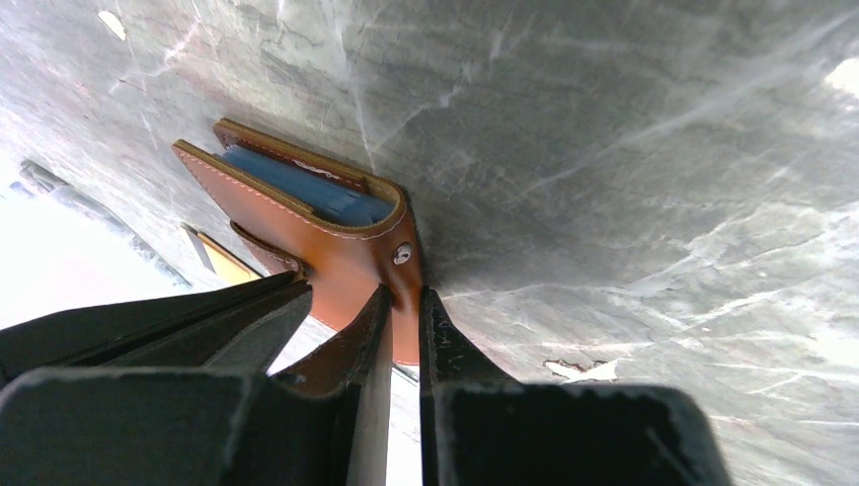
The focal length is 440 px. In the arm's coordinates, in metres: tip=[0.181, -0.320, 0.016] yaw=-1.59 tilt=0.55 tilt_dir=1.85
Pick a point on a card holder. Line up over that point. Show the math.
Card holder: pixel (349, 258)
Spot straight below the gripper: (422, 278)
Gap right in the picture: about -0.014 m
Gap up in the picture: about 0.029 m
Picture right, in the arm's axes = (cos(yaw), sin(yaw)) = (cos(-1.59), sin(-1.59)) = (-0.019, -1.000)
Picture up, in the arm's axes = (-sin(yaw), cos(yaw)) = (1.000, -0.019)
Move = gap right * picture right + gap up * picture up = -0.014 * (-0.019, -1.000) + 0.029 * (1.000, -0.019) = (0.029, 0.013) m
New position = tip + move = (0.181, -0.320) + (0.029, 0.013) = (0.210, -0.307) m
Length of the move = sqrt(0.029^2 + 0.013^2) = 0.032 m
Already lined up (within 0.02 m)? 0.032 >= 0.02, so no
